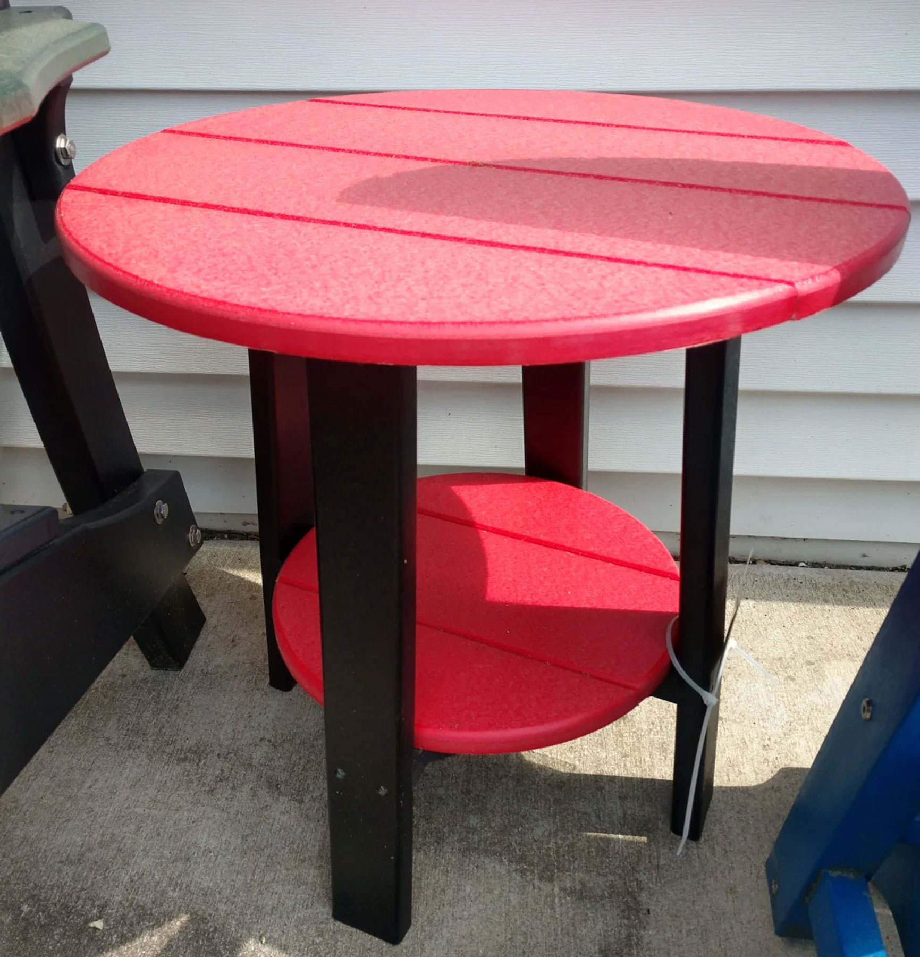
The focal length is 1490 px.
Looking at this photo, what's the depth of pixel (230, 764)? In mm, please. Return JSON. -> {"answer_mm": 1282}
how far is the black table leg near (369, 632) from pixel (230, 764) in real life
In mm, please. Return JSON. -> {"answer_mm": 374}
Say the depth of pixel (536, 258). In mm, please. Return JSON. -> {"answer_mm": 857}
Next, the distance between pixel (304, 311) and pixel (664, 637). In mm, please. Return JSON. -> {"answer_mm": 467}
